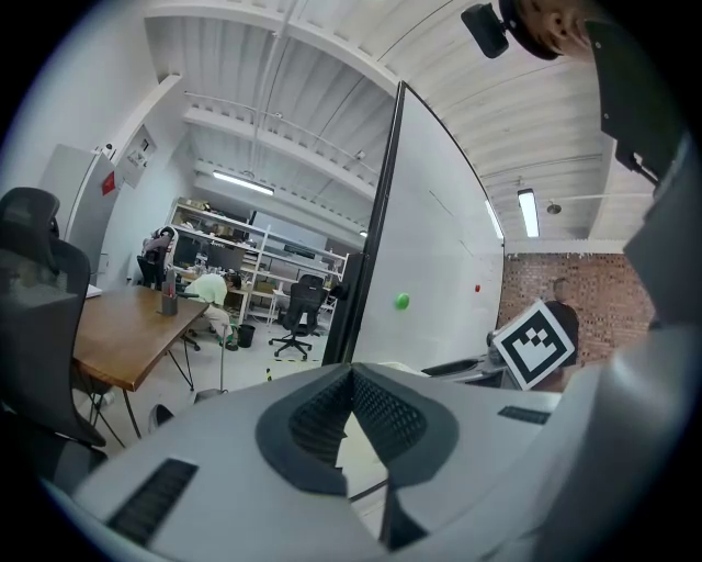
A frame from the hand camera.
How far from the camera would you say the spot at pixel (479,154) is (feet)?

It's roughly 5.1 feet from the lens.

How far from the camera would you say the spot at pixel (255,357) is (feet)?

It's roughly 6.8 feet from the lens.

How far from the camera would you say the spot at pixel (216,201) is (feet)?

It's roughly 13.5 feet from the lens.

